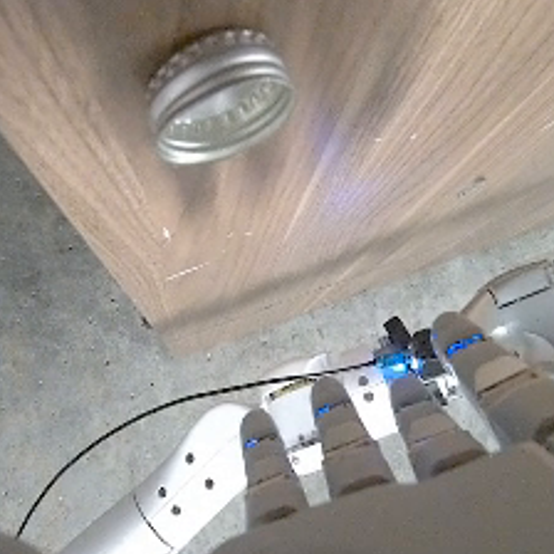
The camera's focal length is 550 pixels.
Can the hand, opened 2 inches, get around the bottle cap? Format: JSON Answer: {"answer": true}
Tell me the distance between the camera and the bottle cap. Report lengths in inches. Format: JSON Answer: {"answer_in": 5.1}
